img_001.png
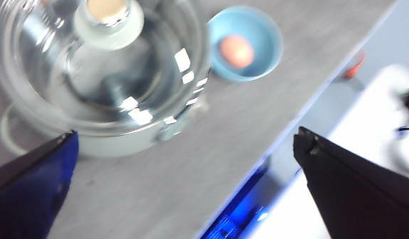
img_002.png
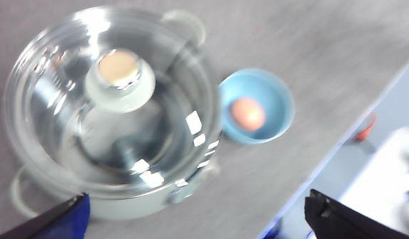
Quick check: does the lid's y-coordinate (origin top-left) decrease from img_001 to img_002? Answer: no
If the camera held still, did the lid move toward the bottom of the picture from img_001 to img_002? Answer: yes
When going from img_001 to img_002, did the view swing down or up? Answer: up
